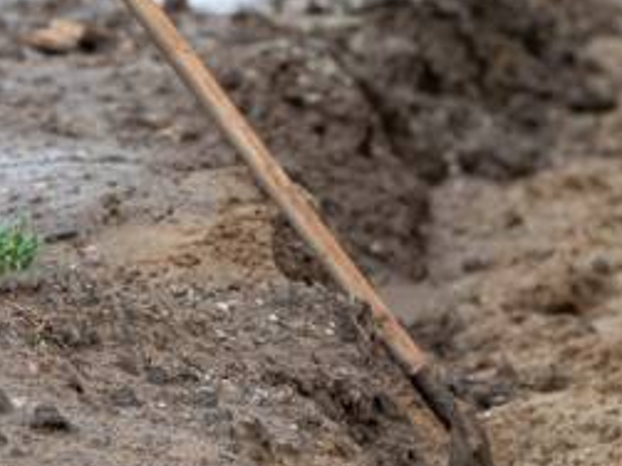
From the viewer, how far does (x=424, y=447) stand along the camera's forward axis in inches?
374

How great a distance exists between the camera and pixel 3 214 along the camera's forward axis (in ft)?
34.1

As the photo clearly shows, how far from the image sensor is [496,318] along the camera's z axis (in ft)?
38.0

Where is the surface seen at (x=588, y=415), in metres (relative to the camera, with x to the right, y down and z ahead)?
(0.61, 0.40, 10.22)

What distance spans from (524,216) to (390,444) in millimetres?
3722

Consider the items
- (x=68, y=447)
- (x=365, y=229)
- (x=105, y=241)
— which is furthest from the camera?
(x=365, y=229)

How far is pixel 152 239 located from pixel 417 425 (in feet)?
2.85

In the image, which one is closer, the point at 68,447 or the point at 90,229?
the point at 68,447

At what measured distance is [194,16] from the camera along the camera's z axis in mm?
13407

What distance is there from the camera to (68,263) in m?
9.79

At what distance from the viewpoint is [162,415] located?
333 inches

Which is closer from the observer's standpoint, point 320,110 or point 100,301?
point 100,301

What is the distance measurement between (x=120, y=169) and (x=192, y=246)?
996mm

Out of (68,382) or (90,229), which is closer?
(68,382)

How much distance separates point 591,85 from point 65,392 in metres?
6.39

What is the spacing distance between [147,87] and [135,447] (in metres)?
4.18

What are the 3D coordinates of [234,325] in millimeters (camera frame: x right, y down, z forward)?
(-156, 188, 9356)

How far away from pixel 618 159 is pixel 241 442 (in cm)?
550

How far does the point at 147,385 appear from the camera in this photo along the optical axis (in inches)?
343

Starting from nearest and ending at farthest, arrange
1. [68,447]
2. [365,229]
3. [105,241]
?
[68,447] → [105,241] → [365,229]

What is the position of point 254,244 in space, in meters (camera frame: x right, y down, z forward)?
(-0.13, 0.02, 10.33)

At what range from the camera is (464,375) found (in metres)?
11.0

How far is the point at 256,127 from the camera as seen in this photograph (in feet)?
39.1
